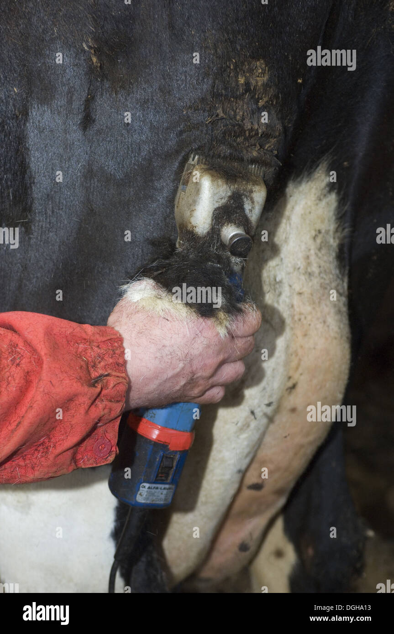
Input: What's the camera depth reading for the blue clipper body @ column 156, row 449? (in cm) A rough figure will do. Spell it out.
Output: Ninety-seven centimetres.
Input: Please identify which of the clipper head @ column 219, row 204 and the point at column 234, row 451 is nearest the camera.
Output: The clipper head @ column 219, row 204.
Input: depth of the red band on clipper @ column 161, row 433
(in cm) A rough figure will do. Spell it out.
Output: Ninety-six centimetres.
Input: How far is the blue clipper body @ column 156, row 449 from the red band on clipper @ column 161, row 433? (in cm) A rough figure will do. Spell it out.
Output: Two centimetres.
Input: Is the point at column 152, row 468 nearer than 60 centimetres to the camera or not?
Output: No.
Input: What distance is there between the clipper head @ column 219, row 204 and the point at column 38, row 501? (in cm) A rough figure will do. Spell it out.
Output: Forty-two centimetres.
